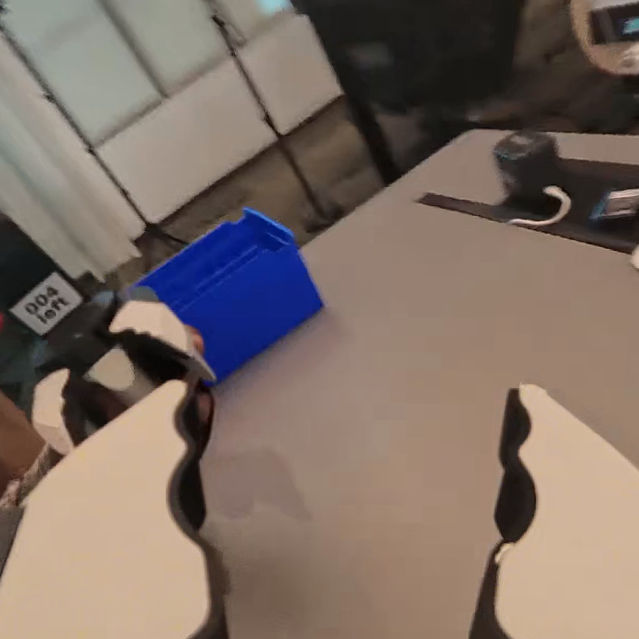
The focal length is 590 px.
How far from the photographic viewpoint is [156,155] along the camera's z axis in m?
5.219

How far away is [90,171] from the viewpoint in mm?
4994

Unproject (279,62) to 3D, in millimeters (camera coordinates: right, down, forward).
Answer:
(-300, -1999, 5376)

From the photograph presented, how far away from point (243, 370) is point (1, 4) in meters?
3.309

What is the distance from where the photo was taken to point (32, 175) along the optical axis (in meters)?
4.764

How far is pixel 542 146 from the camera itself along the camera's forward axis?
0.662 metres

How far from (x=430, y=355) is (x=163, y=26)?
519.7cm

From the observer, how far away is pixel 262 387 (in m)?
0.666

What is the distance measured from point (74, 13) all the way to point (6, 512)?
552.1cm

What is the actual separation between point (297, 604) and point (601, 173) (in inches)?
21.98

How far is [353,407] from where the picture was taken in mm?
548

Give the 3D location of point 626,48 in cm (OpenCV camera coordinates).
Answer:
(22.2, -18.6, 45.6)

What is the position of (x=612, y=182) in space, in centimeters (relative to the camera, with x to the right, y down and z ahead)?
(31.0, -13.5, 64.4)

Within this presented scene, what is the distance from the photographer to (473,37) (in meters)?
2.678

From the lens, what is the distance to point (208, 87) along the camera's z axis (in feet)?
17.182

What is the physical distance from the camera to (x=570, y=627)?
0.064 metres
